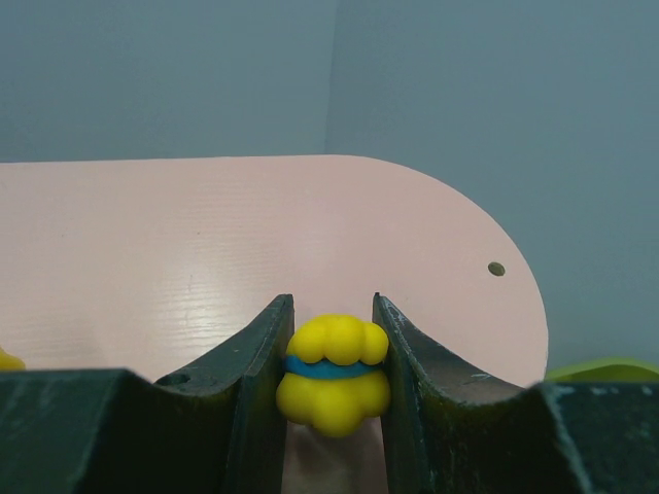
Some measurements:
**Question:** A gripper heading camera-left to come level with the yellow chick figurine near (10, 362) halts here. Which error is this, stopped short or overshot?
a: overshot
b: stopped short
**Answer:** b

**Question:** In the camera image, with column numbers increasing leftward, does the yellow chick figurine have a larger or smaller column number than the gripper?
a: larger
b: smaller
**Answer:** a

